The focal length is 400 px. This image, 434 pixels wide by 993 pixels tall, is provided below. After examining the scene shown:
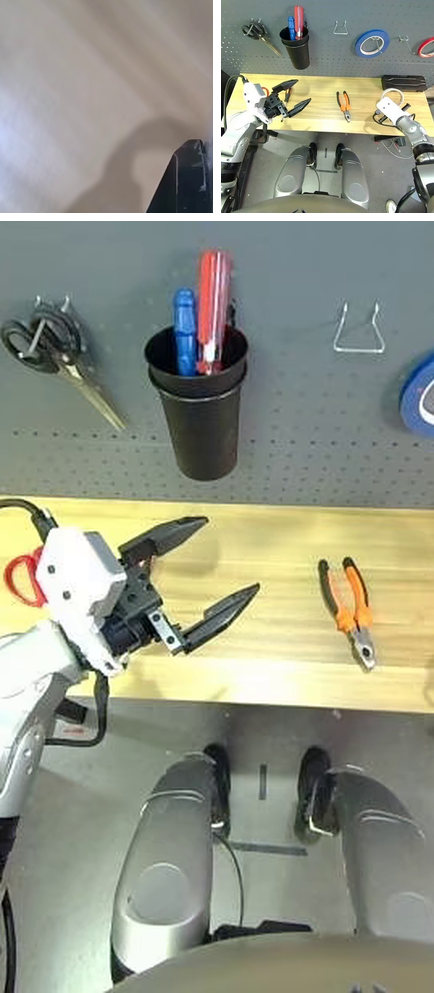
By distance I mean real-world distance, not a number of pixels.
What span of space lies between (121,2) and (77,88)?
0.049m

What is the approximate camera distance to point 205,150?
4.42 inches

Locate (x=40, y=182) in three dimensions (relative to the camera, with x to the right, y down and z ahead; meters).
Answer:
(-0.024, 0.029, 0.158)

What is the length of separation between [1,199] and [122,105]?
0.062 metres

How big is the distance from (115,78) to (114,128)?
2.3 cm

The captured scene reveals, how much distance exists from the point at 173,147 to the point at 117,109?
3.2 centimetres

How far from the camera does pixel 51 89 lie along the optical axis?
0.169 metres

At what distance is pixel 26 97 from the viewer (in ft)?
0.538

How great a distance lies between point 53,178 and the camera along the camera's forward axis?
0.160m

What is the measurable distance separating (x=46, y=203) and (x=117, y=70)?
6.5cm

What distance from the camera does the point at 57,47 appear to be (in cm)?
17.5

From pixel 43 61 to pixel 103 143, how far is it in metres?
0.041

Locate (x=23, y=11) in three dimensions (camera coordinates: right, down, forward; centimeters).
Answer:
(-3.2, -3.8, 17.3)

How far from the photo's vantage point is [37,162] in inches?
6.28

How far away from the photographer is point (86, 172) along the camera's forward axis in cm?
16.6

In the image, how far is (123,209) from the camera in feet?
0.550

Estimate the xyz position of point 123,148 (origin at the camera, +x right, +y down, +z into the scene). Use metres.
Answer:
(0.008, 0.018, 0.175)

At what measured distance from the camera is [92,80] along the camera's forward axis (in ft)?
0.583
